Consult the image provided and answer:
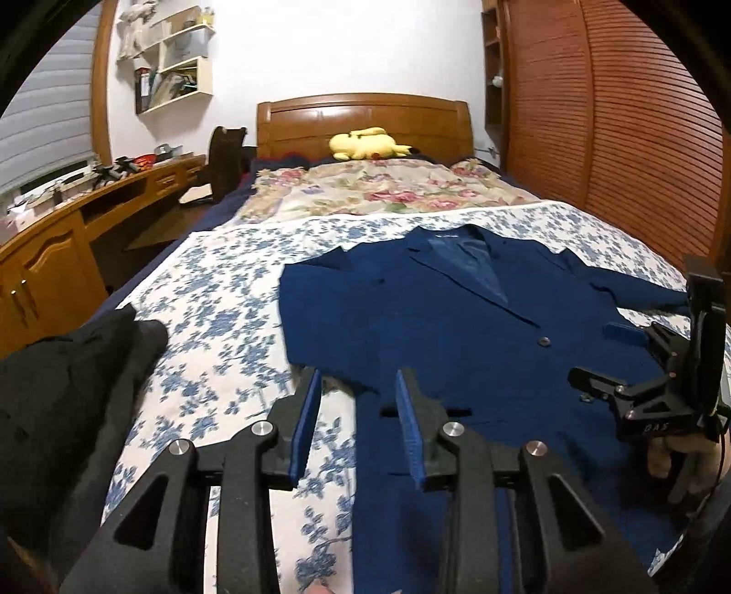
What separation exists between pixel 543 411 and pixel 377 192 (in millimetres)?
963

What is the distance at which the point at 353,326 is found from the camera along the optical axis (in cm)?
30.6

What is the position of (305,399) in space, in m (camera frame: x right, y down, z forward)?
(-0.019, 0.032, 0.096)

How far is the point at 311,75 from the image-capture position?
1319 millimetres

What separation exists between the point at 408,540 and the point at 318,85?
201.4cm

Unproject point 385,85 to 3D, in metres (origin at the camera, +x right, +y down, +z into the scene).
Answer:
(0.177, -1.440, 1.396)

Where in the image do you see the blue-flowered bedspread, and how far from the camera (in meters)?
[219,311], 0.384 meters

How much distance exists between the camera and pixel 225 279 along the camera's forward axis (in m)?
0.46

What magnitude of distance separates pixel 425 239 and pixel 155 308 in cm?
52.3

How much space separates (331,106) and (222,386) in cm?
177.3

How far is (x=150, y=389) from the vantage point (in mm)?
252

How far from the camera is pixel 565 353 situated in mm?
264

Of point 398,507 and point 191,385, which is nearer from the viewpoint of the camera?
point 398,507

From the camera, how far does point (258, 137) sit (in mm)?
1463

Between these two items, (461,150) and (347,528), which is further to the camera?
(461,150)

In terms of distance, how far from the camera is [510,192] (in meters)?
1.00

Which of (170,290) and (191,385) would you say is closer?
(191,385)

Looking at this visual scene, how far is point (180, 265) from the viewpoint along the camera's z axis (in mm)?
525

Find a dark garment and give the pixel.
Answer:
[60,402]
